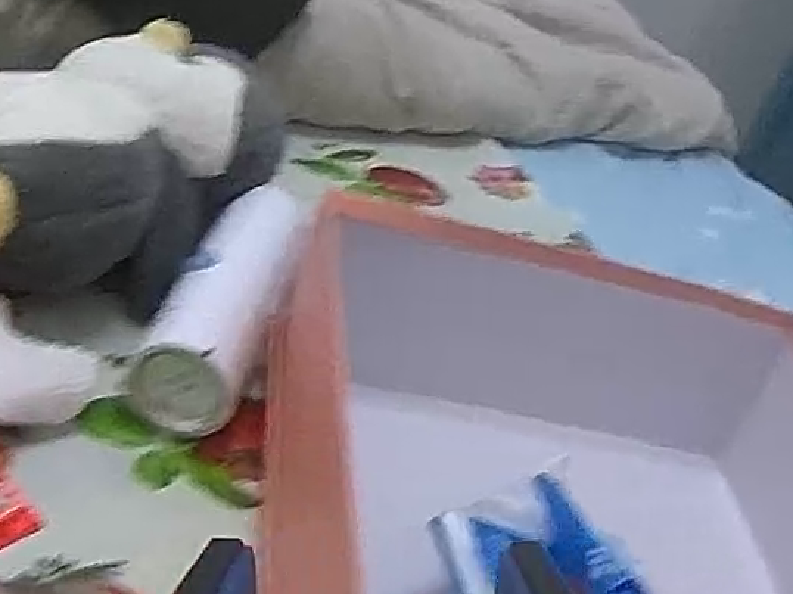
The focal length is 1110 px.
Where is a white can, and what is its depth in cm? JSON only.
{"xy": [187, 379], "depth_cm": 56.2}
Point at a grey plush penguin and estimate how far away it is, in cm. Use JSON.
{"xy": [89, 173], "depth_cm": 56.0}
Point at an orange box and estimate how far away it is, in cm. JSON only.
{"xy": [441, 360], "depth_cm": 65.4}
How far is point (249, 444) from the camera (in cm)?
59.5
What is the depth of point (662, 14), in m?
2.330
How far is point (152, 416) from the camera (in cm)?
57.5
